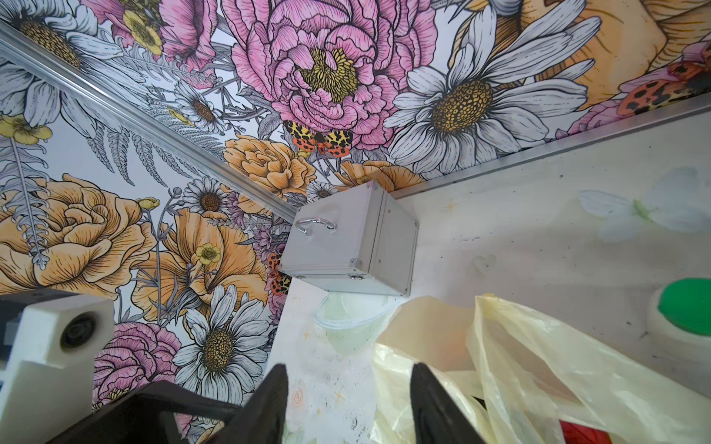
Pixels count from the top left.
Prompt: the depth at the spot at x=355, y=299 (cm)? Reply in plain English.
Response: The z-distance from the camera to the spot at x=355, y=299 is 59.0 cm.

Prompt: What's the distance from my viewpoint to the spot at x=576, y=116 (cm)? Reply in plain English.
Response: The distance between the lens and the spot at x=576, y=116 is 39.1 cm.

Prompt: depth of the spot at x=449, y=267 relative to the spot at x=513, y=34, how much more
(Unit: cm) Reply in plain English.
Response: The additional distance from the camera to the spot at x=449, y=267, beyond the spot at x=513, y=34, is 14.0 cm.

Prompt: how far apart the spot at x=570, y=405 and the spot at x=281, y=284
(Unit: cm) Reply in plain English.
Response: The 3D distance between the spot at x=570, y=405 and the spot at x=281, y=284 comes to 79.3 cm.

